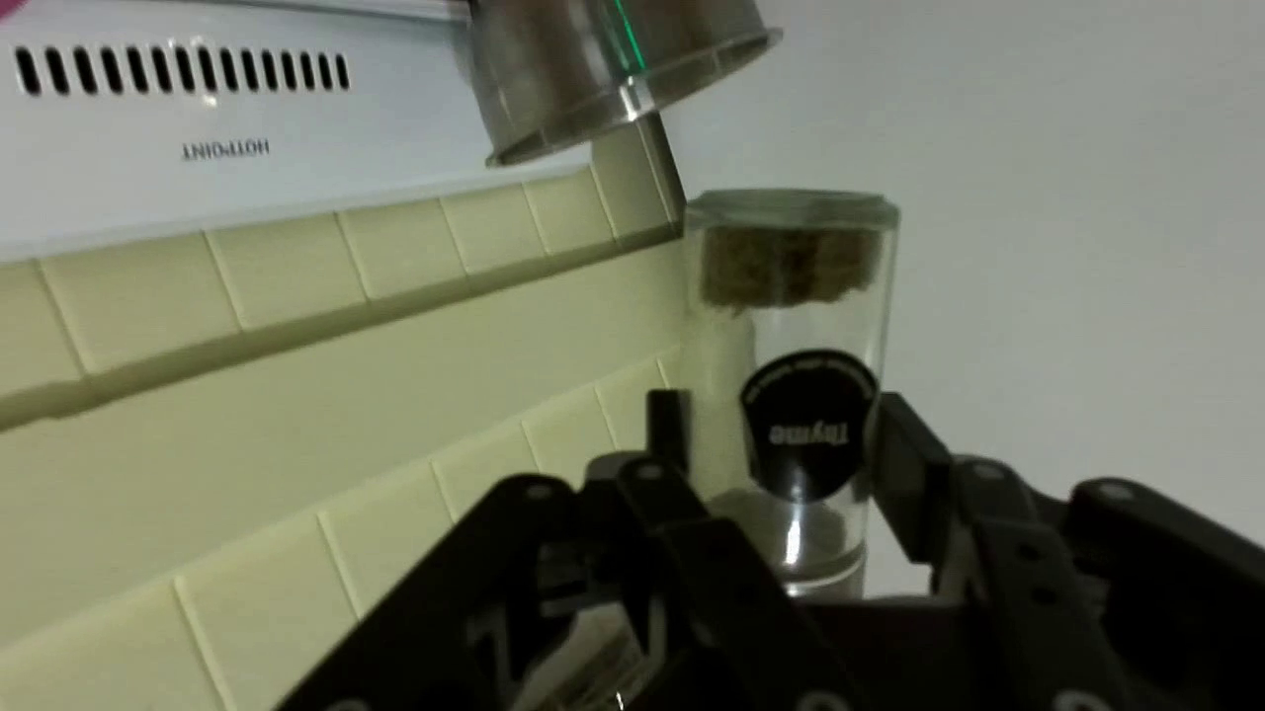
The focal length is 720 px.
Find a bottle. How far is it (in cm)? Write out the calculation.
Pixel: (788, 248)
Endpoints: (683, 380), (875, 399)
Apparent span = √((875 - 683)² + (399 - 380)²) = 193 px
Real span ≈ 3.9 cm
Depth = focal length · real span / apparent span = 720 · 3.9 / 193 = 14.5 cm
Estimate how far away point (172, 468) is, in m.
0.387
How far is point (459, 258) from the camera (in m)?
0.553
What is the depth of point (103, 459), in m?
0.368
